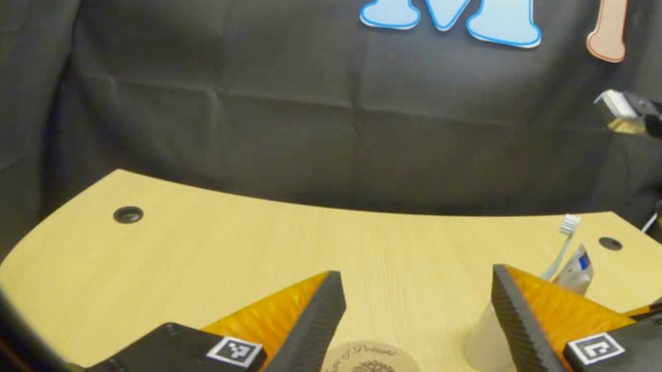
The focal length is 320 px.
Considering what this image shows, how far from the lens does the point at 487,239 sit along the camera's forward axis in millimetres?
536

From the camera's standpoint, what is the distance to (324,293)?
0.131 m

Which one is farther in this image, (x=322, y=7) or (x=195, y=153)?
(x=195, y=153)

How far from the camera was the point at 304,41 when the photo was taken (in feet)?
1.967

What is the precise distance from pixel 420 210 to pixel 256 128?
0.436 m

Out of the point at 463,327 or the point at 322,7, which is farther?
the point at 322,7

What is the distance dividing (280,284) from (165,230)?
22.7 centimetres

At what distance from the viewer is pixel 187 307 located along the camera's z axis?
34.1cm

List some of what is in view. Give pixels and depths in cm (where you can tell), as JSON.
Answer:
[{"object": "coaster", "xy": [370, 371]}, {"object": "toothbrush", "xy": [567, 230]}, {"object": "cup", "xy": [491, 340], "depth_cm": 24.2}]

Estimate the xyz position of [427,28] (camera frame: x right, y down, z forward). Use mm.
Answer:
(188, -374, 559)

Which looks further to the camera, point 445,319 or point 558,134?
point 558,134

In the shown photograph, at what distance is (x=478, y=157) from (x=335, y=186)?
0.340m

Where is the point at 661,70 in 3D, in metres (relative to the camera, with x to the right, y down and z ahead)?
(0.927, -0.336, 0.461)

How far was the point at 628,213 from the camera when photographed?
68.4cm

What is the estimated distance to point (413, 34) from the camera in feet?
1.868

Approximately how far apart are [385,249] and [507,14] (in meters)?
0.618

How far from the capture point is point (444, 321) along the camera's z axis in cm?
35.3

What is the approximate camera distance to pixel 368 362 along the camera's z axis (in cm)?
29.1
